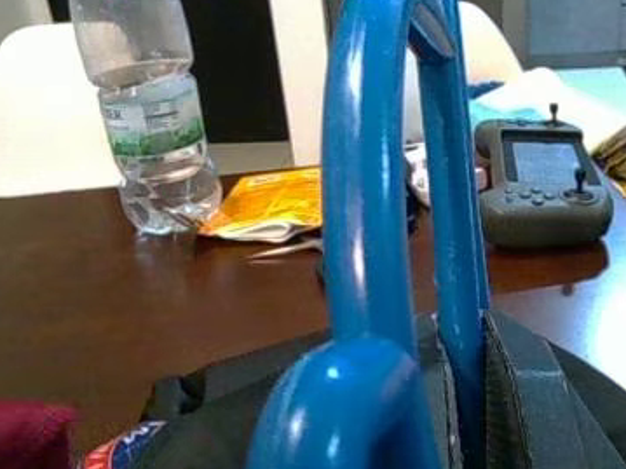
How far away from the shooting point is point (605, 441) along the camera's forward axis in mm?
75

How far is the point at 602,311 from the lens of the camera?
1.373ft

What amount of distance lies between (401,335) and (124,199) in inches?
22.55

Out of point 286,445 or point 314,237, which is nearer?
point 286,445

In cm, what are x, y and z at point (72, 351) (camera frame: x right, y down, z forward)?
(-15.3, 7.4, 46.9)

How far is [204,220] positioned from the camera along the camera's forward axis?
611mm

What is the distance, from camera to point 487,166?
61.1 cm

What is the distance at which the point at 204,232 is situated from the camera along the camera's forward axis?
0.596 metres

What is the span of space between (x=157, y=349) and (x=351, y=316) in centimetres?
41.5

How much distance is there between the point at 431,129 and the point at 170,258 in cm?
49.3

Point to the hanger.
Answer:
(387,157)

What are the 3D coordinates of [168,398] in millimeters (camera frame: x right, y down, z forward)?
(-68, 78, 346)

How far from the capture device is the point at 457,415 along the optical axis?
9.2 centimetres

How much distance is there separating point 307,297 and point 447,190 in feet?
1.296

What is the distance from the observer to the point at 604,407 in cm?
29.6

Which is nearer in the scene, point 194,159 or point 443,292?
point 443,292

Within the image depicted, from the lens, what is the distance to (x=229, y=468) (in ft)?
0.804

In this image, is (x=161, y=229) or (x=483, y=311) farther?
(x=161, y=229)
